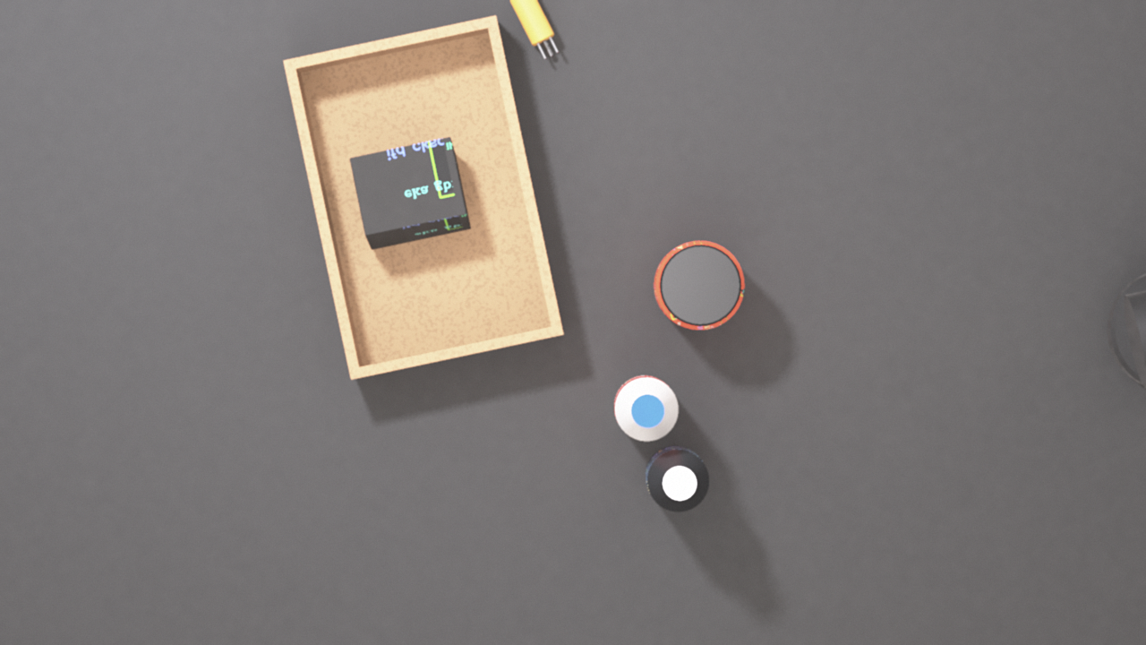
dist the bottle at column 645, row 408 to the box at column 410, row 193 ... 30 centimeters
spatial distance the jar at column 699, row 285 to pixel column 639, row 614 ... 33 centimeters
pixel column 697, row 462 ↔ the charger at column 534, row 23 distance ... 44 centimeters
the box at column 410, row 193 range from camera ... 401 centimeters
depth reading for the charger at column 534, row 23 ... 405 centimeters
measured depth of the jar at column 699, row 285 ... 398 centimeters
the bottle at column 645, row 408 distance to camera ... 392 centimeters
